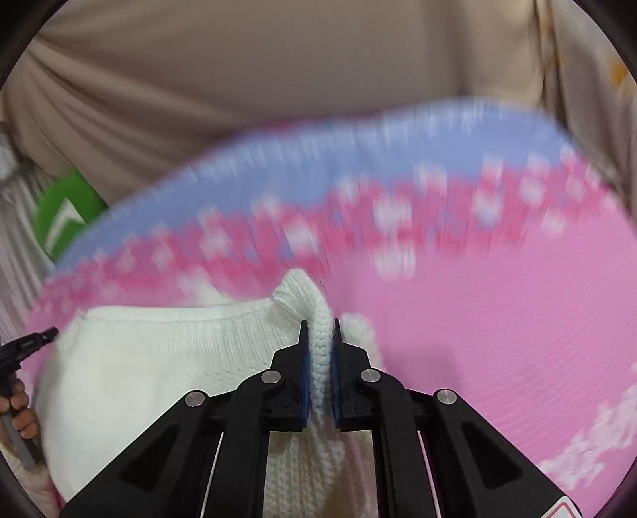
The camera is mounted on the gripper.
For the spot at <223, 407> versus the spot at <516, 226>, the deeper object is the spot at <516, 226>.
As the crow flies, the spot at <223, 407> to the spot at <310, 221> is 19.1 centimeters.
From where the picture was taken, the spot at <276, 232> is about 23.5 centimeters away.
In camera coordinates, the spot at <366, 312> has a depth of 16.7 centimeters.
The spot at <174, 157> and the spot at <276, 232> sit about 45.0 centimeters from each other.
